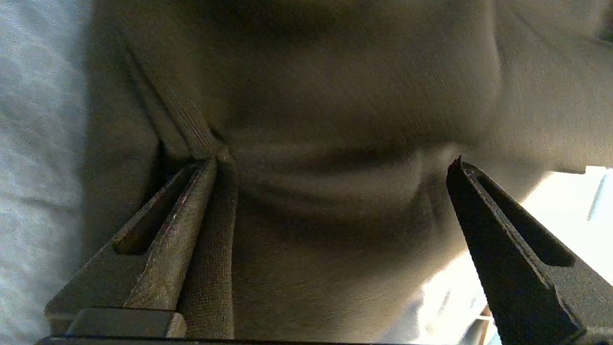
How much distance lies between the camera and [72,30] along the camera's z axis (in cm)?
8.2

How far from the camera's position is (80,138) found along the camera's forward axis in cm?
8.9

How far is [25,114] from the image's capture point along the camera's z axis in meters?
0.081

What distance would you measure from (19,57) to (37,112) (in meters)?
0.014

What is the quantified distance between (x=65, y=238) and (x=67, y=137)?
0.031m

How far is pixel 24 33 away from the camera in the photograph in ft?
0.252

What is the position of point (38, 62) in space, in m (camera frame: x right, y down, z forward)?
(-0.069, -0.029, 0.079)

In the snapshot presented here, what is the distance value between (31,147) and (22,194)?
0.043 ft

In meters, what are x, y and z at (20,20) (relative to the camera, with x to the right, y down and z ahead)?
(-0.070, -0.038, 0.076)

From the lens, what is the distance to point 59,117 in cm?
8.5

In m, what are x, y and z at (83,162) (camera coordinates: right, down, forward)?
(-0.062, -0.004, 0.086)

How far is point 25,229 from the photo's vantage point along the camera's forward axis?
87 mm

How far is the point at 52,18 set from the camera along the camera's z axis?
0.079 meters

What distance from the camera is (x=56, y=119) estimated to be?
85mm

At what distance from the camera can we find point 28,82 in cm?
7.9

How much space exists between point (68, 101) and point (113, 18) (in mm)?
27
